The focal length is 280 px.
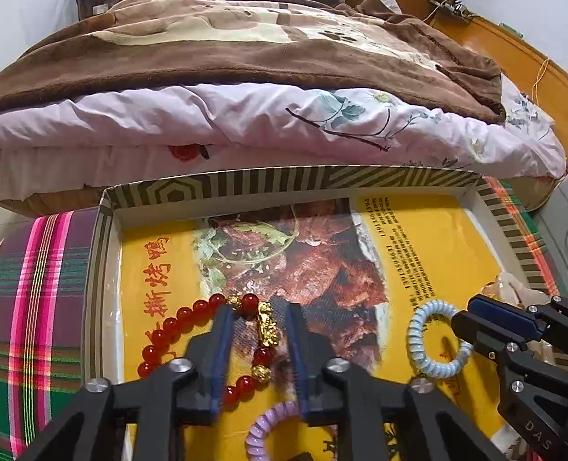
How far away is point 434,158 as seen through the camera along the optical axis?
0.494m

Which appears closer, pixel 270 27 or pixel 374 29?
pixel 270 27

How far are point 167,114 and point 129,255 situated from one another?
0.295m

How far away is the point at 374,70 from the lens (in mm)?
604

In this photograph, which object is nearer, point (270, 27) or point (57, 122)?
point (57, 122)

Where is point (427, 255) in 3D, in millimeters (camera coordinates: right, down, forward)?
(111, 19, 194)

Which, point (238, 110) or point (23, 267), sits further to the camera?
point (238, 110)

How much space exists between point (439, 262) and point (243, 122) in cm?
32.9

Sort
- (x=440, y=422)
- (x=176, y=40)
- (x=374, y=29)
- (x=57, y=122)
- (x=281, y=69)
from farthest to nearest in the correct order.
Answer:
(x=374, y=29) → (x=176, y=40) → (x=281, y=69) → (x=57, y=122) → (x=440, y=422)

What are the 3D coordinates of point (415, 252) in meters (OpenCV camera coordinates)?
(0.100, 0.016, 0.194)

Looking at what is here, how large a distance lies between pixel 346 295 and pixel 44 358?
193 mm

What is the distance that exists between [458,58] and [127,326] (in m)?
1.495

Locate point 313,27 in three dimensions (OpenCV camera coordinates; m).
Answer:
(0.122, -0.739, 0.818)

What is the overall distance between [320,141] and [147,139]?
27.4cm

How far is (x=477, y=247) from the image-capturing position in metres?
0.213

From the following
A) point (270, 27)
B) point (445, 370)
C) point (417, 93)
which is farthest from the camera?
point (270, 27)

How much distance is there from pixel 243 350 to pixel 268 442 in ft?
0.170

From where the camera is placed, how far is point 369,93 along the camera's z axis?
0.471 metres

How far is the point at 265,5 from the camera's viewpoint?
3.520ft

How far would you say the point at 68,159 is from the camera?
353 millimetres

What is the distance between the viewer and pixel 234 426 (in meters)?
0.111

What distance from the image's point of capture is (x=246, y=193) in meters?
0.183

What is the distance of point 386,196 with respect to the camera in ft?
0.720
